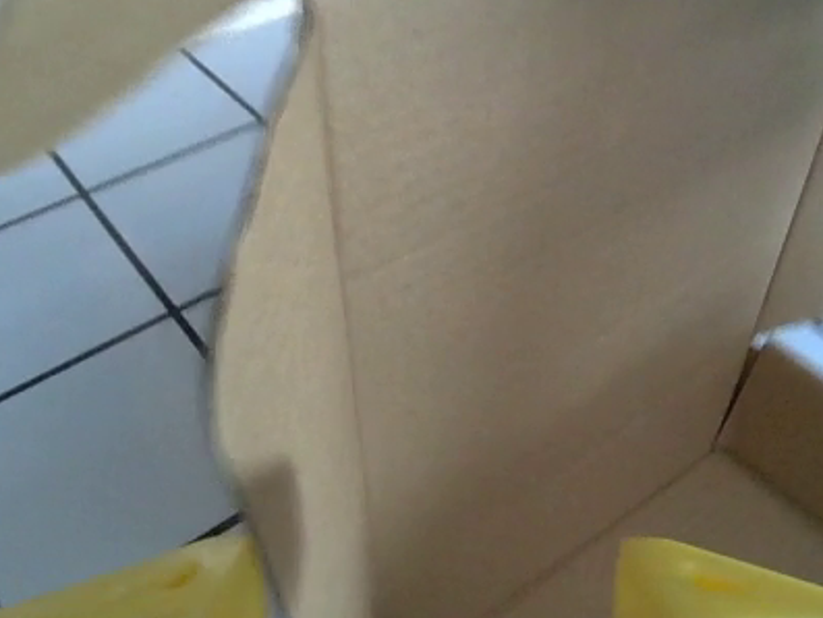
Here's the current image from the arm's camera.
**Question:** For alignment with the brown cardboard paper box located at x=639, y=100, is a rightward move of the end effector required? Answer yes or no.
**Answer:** yes

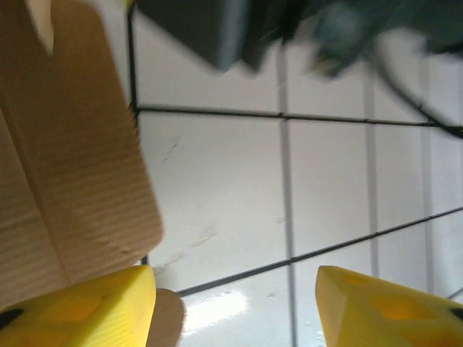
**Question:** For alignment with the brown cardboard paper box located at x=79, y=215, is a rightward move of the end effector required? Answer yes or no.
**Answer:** no

